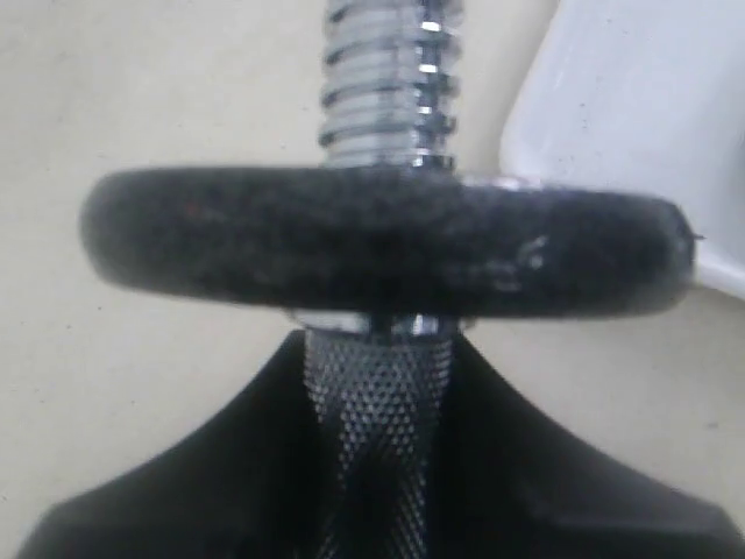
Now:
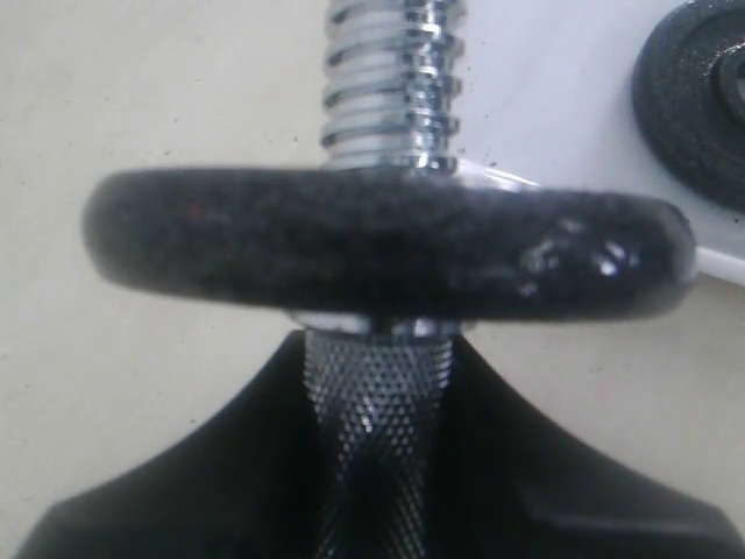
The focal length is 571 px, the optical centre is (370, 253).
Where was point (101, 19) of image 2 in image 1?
[210, 42]
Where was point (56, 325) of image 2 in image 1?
[162, 345]
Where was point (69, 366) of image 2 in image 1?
[173, 387]
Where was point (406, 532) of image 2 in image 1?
moved
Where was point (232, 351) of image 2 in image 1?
hidden
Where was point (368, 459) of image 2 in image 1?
moved
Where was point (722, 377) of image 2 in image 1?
out of view
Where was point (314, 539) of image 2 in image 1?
on the gripper
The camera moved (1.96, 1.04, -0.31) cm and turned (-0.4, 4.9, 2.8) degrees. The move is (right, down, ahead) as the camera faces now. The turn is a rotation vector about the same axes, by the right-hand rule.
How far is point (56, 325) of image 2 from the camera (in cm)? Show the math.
In image 1: (162, 345)
Lens distortion: small
Without the rotation = (162, 345) rotated by (0.4, -4.9, -2.8) degrees = (110, 356)
Shift in x = 110 - 56 = 54 px
Pixels from centre = 110 - 370 = -260 px
Depth = (focal length * move right - pixels from centre * move ahead) / shift = (571 * 1.96 - (-260) * (-0.31)) / 54 = (1119.16 - 80.6) / 54 = 1038.56 / 54 = 19.2 cm
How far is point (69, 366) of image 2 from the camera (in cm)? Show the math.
In image 1: (173, 387)
Lens distortion: small
Without the rotation = (173, 387) rotated by (0.4, -4.9, -2.8) degrees = (124, 398)
Shift in x = 124 - 69 = 55 px
Pixels from centre = 124 - 370 = -246 px
Depth = (focal length * move right - pixels from centre * move ahead) / shift = (571 * 1.96 - (-246) * (-0.31)) / 55 = (1119.16 - 76.26) / 55 = 1042.9 / 55 = 19.0 cm
